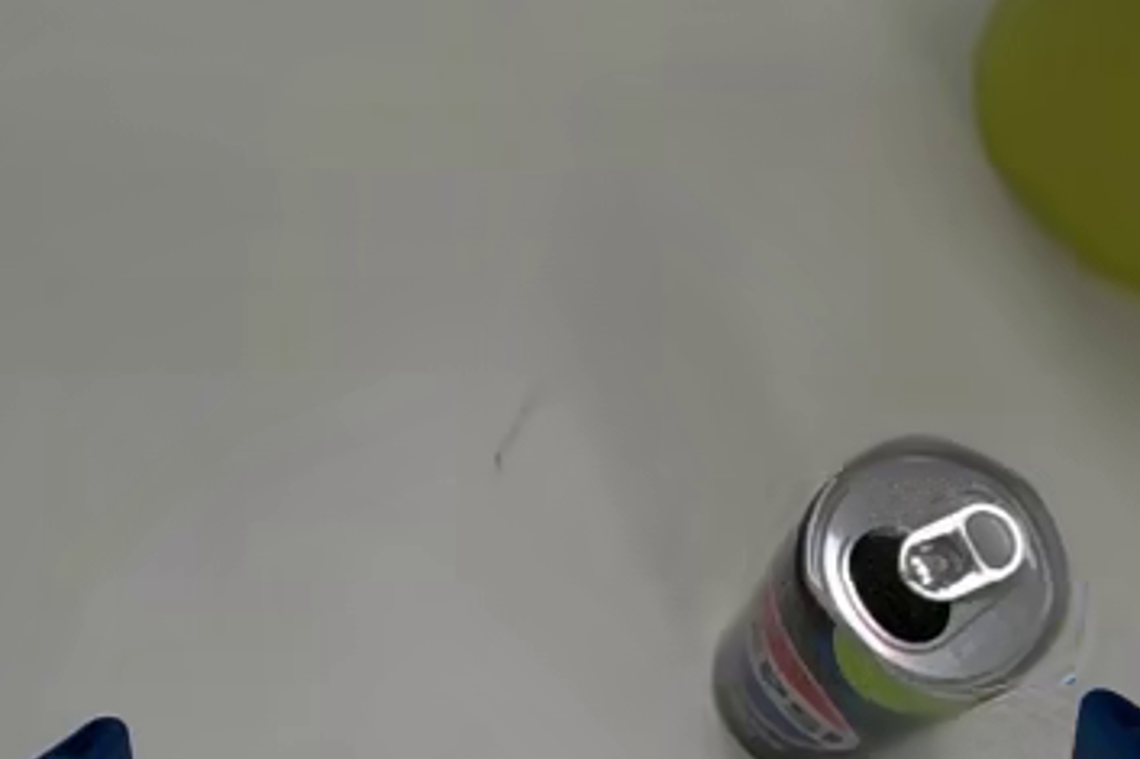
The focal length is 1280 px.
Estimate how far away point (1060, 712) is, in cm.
33.8
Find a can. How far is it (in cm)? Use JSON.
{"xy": [902, 586], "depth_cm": 24.1}
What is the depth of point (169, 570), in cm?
32.3
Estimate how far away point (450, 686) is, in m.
0.319
